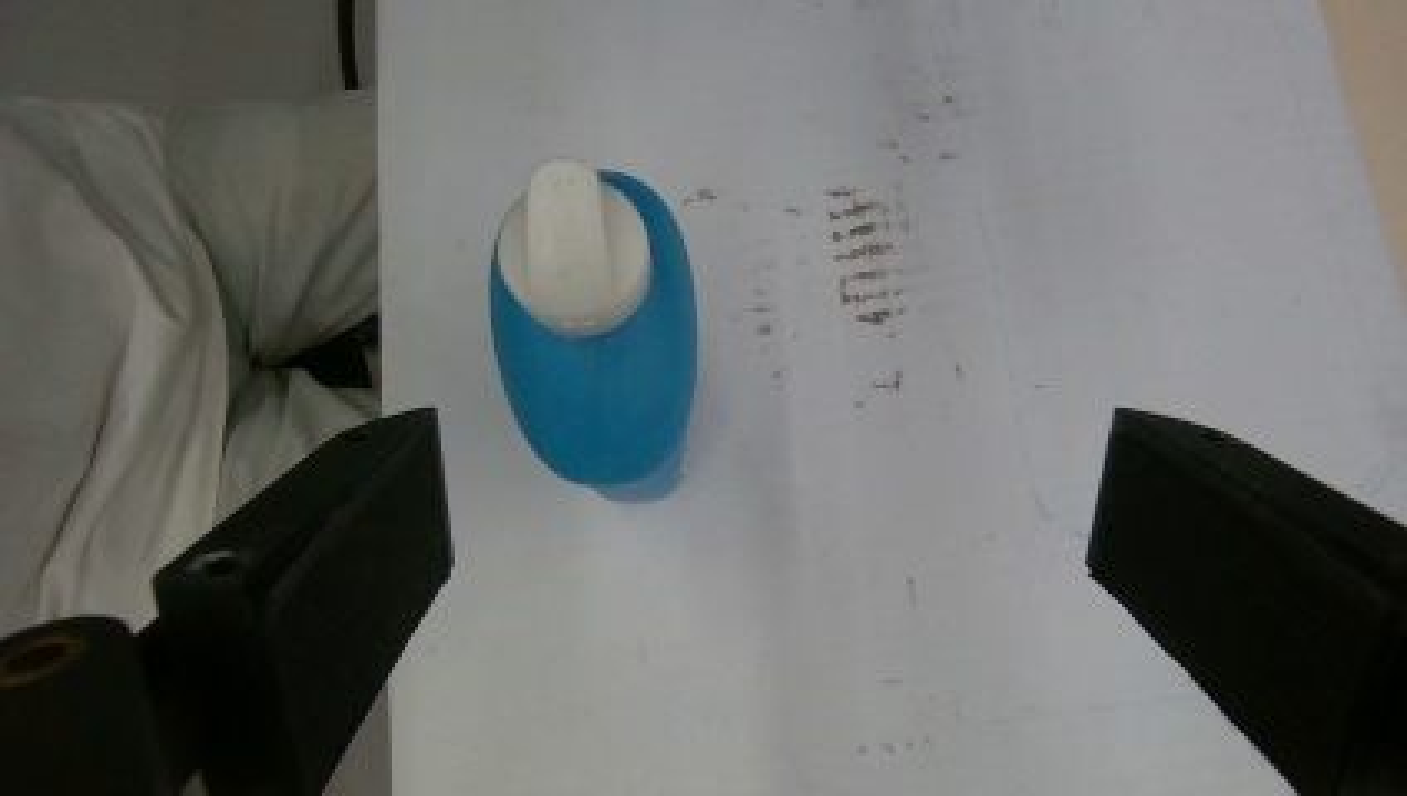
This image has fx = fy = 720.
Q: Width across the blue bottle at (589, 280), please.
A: 2.0 inches
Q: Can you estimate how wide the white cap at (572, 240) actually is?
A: 1.3 inches
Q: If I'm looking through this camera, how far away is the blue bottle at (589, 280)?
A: 6.0 inches
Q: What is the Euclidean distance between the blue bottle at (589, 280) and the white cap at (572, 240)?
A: 0.3 inches
